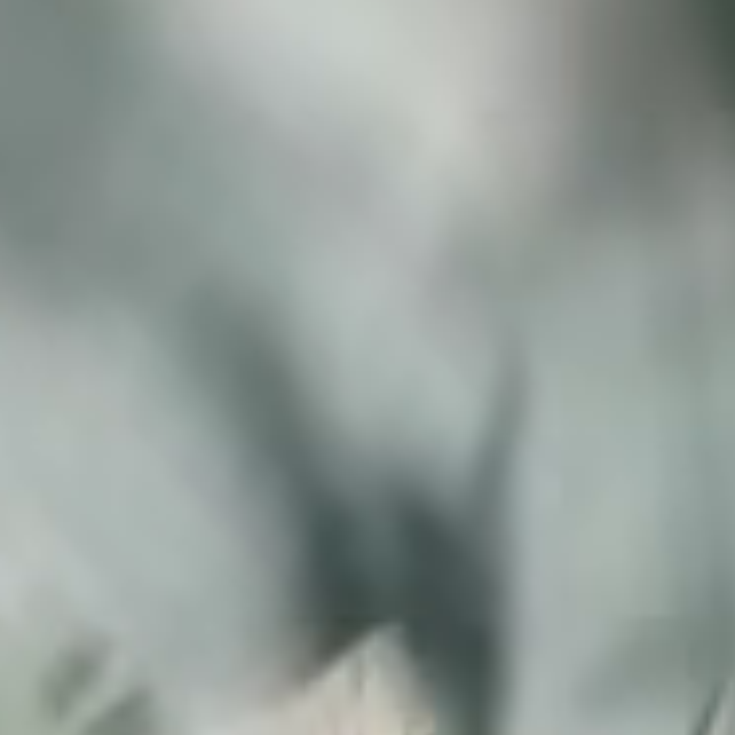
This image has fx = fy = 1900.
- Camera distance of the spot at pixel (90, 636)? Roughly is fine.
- Approximately 246 millimeters.
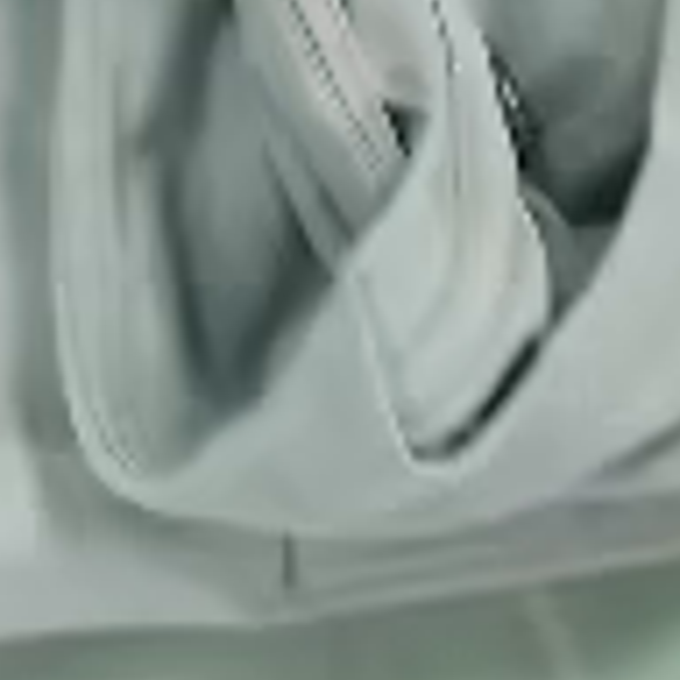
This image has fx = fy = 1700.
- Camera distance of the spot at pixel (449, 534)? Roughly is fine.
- Approximately 364 millimeters.
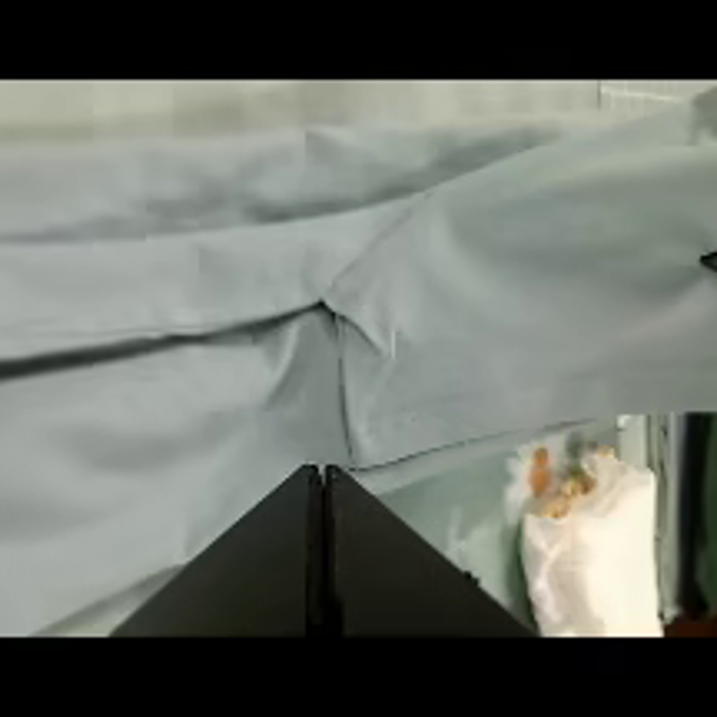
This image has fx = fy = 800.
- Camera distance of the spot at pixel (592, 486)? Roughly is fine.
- Approximately 639 millimeters.
